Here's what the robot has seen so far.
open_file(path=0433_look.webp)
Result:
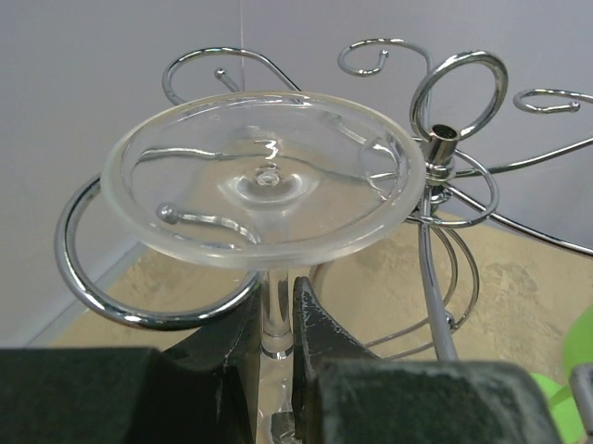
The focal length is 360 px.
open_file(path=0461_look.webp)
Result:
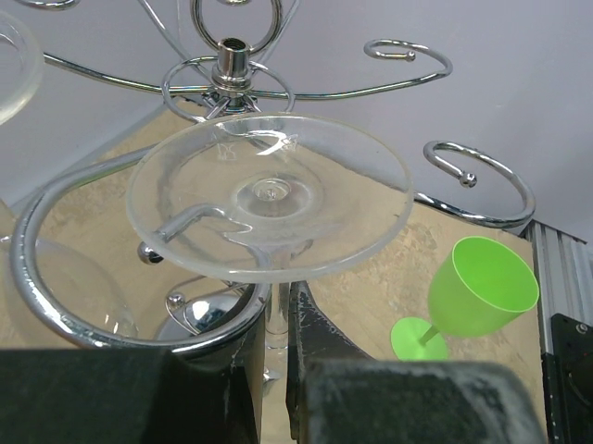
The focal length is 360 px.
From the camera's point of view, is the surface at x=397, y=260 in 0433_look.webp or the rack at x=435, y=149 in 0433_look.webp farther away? surface at x=397, y=260 in 0433_look.webp
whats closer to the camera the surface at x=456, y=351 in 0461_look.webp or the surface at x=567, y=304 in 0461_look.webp surface at x=456, y=351 in 0461_look.webp
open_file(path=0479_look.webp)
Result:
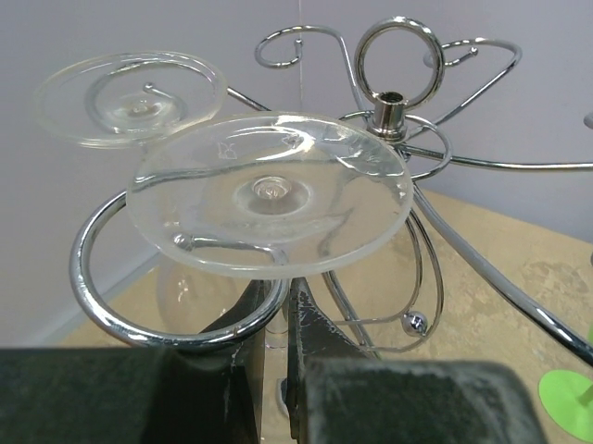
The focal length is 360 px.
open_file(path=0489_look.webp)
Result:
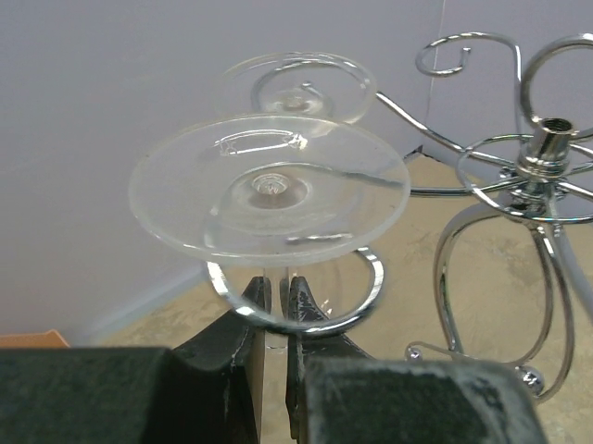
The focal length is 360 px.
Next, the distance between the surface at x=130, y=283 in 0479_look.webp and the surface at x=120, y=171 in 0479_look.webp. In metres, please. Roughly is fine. 0.16
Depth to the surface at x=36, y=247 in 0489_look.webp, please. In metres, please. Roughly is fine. 0.40
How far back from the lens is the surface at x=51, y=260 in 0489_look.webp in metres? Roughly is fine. 0.41
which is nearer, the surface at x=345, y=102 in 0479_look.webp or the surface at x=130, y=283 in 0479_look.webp surface at x=130, y=283 in 0479_look.webp
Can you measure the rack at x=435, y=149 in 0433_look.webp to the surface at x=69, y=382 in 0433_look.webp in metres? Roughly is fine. 0.13
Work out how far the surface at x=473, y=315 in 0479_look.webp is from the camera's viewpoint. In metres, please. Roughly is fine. 0.46
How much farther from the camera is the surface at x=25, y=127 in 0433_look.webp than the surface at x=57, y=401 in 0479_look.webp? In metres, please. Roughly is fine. 0.32
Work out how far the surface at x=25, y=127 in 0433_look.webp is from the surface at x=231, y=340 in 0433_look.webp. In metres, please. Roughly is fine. 0.38
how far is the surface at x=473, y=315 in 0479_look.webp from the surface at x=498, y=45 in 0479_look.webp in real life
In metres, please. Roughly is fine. 0.38
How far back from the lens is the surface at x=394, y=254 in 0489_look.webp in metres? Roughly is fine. 0.55
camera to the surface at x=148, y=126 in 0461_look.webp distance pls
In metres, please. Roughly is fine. 0.64
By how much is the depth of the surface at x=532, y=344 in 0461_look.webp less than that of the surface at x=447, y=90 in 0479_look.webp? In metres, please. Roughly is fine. 0.10
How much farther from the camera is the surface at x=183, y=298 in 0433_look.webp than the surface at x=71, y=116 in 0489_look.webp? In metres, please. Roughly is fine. 0.11
